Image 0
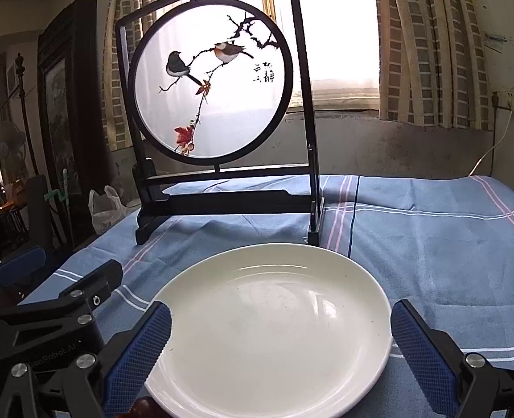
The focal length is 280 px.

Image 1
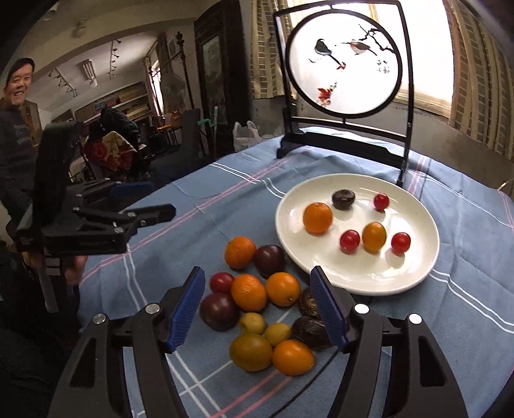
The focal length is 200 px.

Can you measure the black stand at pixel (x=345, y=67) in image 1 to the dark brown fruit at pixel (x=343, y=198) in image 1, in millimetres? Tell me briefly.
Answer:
327 mm
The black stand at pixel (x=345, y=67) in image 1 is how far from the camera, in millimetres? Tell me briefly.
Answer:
Around 329 mm.
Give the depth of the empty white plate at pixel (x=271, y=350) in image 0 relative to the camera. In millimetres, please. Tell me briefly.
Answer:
I'd estimate 241 mm.
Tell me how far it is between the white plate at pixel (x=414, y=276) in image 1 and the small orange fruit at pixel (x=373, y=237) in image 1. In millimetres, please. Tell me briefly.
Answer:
Estimated: 78 mm.
